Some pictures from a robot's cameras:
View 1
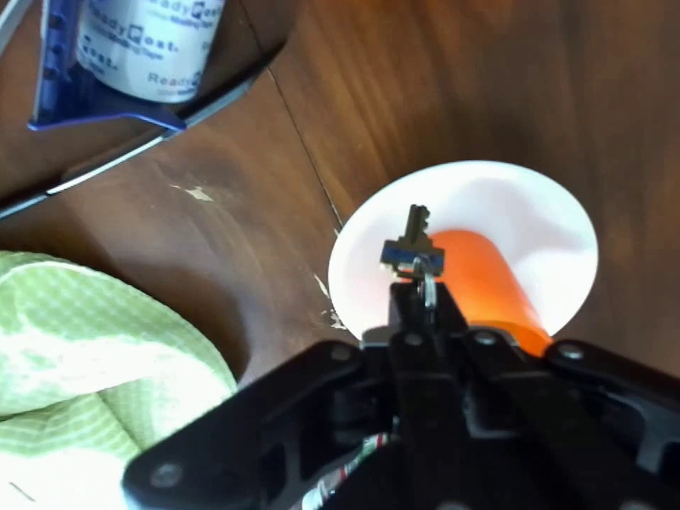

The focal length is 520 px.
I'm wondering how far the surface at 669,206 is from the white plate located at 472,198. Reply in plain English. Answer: Roughly 10.7 cm.
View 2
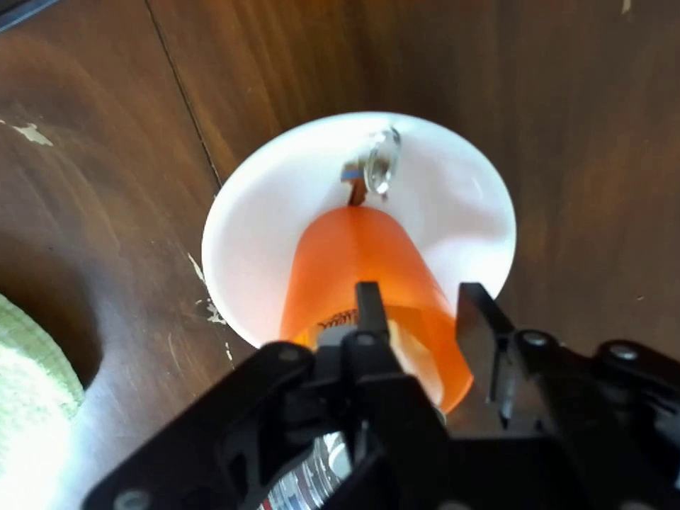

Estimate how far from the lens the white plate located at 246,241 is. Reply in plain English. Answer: I'd say 22.5 cm.
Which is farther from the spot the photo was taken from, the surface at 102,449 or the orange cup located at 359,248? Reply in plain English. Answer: I'd go with the surface at 102,449.
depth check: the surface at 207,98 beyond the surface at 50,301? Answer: no
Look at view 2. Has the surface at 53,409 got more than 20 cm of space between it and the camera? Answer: yes
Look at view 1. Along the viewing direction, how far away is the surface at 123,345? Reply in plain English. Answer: The surface at 123,345 sits about 32.2 cm away.
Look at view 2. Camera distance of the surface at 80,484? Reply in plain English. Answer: Estimated at 36.0 cm.
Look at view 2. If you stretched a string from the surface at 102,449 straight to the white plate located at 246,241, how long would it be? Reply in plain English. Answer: Approximately 21.2 cm.
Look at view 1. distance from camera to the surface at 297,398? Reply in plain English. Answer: Close to 10.3 cm.
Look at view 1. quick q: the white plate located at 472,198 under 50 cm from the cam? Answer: yes
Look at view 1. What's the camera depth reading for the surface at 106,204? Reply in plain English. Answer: That's 29.3 cm.
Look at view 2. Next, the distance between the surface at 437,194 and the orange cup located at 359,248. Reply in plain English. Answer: Just about 5.5 cm.
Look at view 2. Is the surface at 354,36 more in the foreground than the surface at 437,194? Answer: yes
